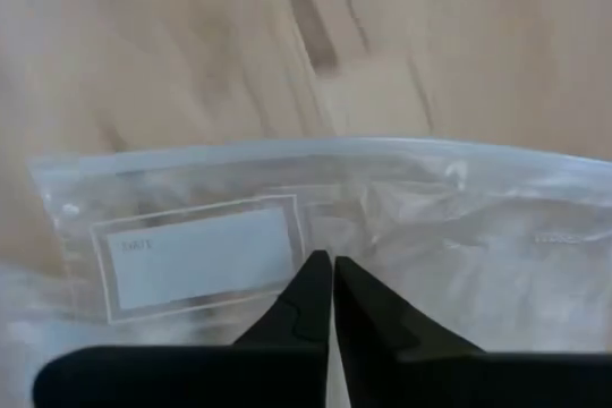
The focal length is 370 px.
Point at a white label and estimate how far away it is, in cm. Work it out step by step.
Location: (222, 254)
Edge pixels: (115, 272), (289, 243)
Size in pixels = √((289 − 115)² + (272 − 243)²) = 176 px
Physical size ≈ 5.8 cm
Depth = focal length × physical size ÷ size in pixels = 370 × 5.8 ÷ 176 = 12.2 cm
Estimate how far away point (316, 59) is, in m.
0.12
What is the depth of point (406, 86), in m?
0.13
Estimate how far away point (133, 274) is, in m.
0.12
